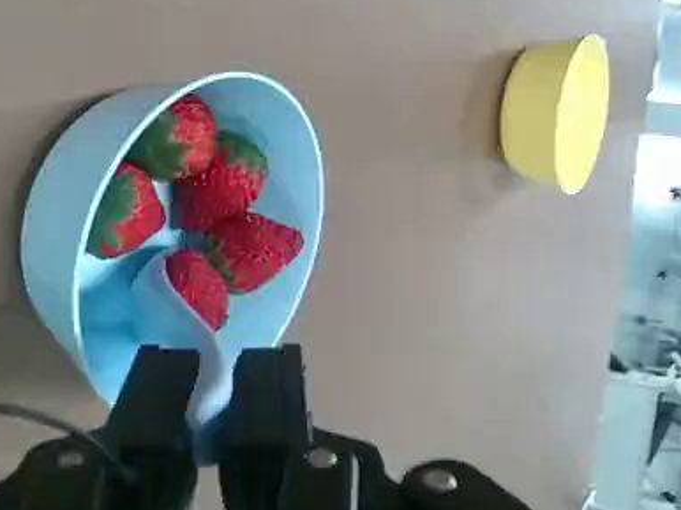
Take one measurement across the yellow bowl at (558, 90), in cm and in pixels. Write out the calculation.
True span ~ 10.0 cm
Opposite edges: (551, 183), (558, 42)
Apparent span = sqrt((558 - 551)**2 + (183 - 42)**2) = 141 px
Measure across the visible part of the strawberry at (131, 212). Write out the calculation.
True span ~ 2.8 cm
Opposite edges: (110, 256), (149, 177)
Apparent span = sqrt((149 - 110)**2 + (256 - 177)**2) = 88 px
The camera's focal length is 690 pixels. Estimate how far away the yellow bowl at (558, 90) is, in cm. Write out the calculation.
Depth = focal length * true span / apparent span = 690 * 10.0 / 141 = 48.9 cm
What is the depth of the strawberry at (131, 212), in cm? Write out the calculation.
Depth = focal length * true span / apparent span = 690 * 2.8 / 88 = 22.0 cm
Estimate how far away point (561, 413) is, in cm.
78.1
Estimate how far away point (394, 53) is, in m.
0.38
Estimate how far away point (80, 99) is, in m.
0.23
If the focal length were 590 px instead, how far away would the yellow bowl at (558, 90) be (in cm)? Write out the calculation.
Depth = focal length * true span / apparent span = 590 * 10.0 / 141 = 41.8 cm
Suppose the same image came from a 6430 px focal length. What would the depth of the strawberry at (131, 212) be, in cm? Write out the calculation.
Depth = focal length * true span / apparent span = 6430 * 2.8 / 88 = 204.6 cm
